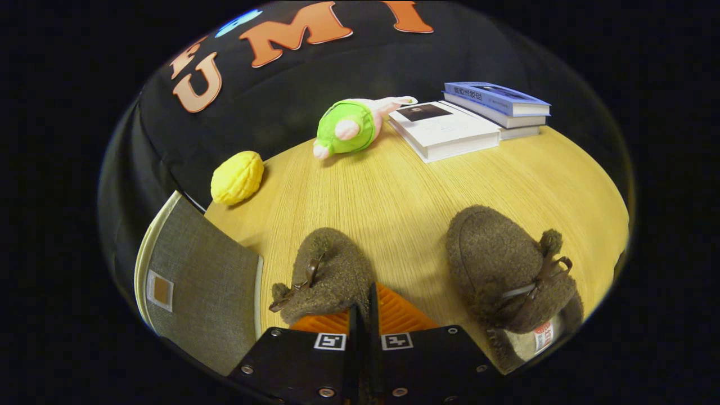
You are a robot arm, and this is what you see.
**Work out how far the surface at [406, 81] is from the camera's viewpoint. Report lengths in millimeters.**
Looks like 455 millimeters.

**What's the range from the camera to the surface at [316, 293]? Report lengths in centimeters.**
Roughly 10.5 centimeters.

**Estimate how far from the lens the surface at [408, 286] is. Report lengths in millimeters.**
Roughly 164 millimeters.

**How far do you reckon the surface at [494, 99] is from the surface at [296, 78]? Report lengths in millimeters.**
About 562 millimeters, straight-line.

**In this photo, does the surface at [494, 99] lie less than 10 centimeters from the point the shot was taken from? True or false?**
False.

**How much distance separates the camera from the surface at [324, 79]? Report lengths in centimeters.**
About 43.3 centimeters from the camera.

